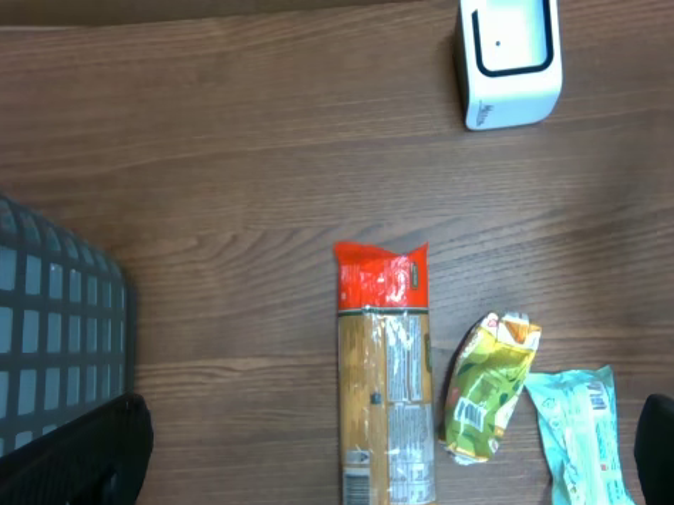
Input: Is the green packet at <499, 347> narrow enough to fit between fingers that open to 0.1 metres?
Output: yes
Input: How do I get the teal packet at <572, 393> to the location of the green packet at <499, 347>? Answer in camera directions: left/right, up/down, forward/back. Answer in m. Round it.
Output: 0.07 metres to the left, then 0.04 metres up, then 0.01 metres back
